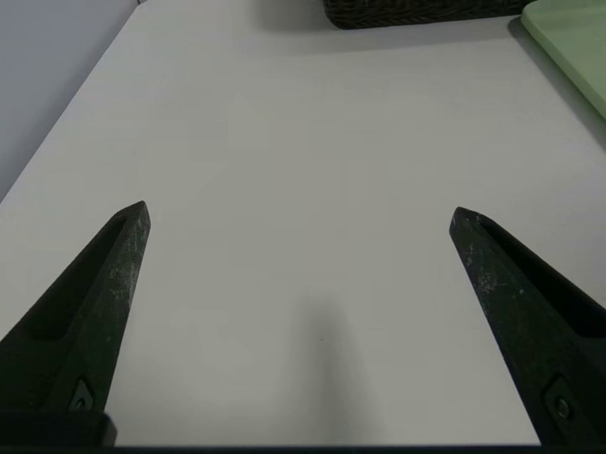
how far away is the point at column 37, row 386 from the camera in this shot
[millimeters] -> 62 mm
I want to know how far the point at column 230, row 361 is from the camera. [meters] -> 0.193 m
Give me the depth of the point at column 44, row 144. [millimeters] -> 325 mm
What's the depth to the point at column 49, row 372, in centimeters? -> 6.4 cm
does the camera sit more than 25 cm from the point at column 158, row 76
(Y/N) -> Y
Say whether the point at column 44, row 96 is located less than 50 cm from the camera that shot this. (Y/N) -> Y
